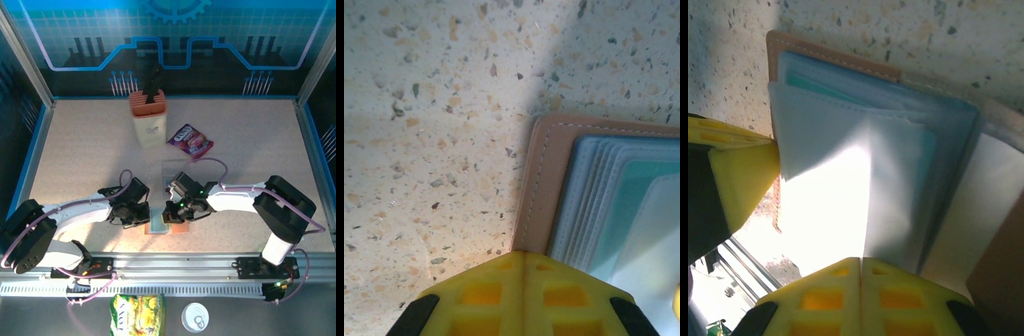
Input: How far off is the surface at x=494, y=233 from whoever took this picture?
Output: 3.5 in
Input: What's the camera's distance to the teal credit card @ x=639, y=189?
Output: 3.3 in
Input: Estimate depth: the surface at x=639, y=122.
Output: 3.5 in
Input: Please tell me the depth of the surface at x=496, y=247 as seen from the camera.
Output: 3.6 in
Input: Identify whichever of the surface at x=437, y=136 and the surface at x=671, y=112 lies farther from the camera.
Output: The surface at x=671, y=112
Input: In this picture, how far from the camera is the surface at x=477, y=188?
Output: 3.1 in
